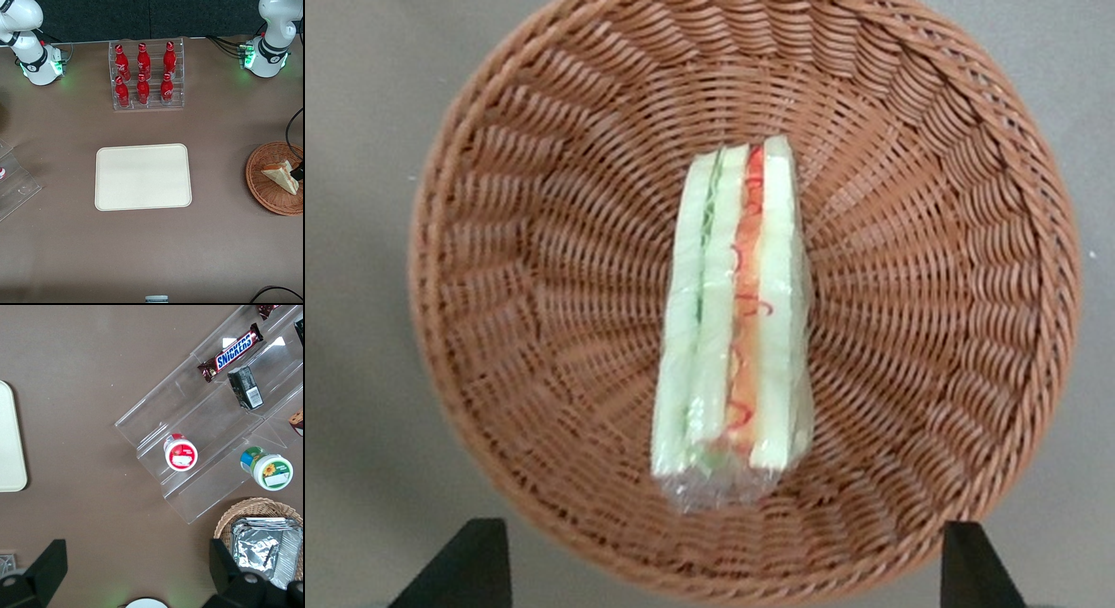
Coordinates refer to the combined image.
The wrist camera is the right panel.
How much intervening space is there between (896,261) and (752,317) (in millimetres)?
98

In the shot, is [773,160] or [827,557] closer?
[773,160]

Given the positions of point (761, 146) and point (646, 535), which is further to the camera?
point (646, 535)

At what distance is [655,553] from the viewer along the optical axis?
14.28 inches

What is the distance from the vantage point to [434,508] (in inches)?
17.15

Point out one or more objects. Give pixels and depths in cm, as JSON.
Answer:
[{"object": "sandwich", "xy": [732, 329], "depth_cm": 27.5}]

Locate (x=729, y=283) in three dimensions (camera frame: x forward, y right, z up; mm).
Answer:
(284, 8, 8)

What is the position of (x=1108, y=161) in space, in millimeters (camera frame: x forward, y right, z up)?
(325, 186, 66)

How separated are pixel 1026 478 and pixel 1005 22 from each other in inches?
8.90

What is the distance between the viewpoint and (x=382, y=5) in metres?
0.37

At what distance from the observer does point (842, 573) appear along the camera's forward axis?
1.103 ft

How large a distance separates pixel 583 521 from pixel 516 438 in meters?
0.05

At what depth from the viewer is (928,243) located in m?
0.34

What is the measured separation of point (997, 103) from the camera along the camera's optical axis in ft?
0.91

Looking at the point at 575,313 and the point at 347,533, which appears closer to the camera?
the point at 575,313

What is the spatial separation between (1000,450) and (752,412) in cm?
12.3

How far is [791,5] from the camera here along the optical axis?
29.3cm

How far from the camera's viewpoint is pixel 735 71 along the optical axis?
337mm
